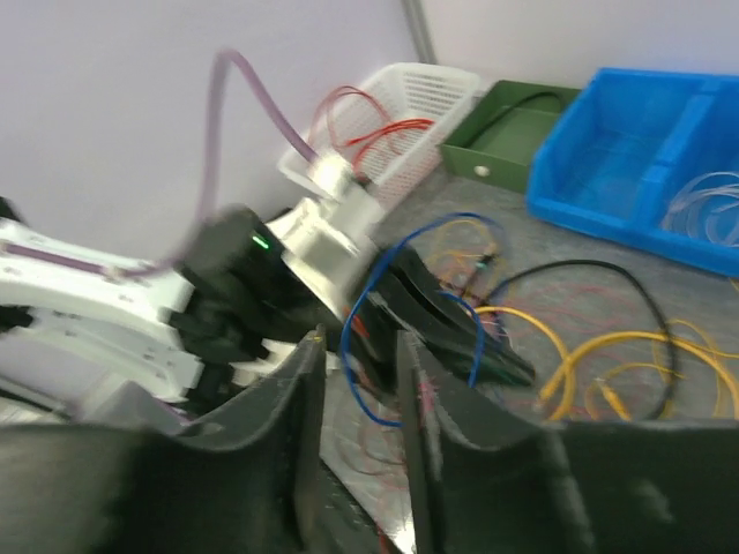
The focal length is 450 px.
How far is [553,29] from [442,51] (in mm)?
279

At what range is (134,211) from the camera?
76.7 cm

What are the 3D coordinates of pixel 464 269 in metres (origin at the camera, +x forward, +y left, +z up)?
(0.695, -0.150, 0.013)

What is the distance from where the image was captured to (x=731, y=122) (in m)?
0.608

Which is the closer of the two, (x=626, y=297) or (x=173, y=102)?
(x=626, y=297)

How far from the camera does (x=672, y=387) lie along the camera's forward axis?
0.496 metres

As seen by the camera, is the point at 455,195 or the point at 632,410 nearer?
the point at 632,410

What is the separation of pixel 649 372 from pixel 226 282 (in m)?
0.487

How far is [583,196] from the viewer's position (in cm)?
68.6

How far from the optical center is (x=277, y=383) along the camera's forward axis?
9.9 cm

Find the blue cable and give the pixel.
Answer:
(373, 274)

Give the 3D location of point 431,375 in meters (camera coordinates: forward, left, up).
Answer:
(0.103, -0.015, -0.022)

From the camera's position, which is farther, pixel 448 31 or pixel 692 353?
pixel 448 31

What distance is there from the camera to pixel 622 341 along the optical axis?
54.7 cm

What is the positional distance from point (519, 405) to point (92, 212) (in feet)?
2.315

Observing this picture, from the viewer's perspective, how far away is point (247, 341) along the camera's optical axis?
1.184 feet

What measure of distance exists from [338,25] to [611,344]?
2.372 feet

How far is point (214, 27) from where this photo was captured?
71.4 cm
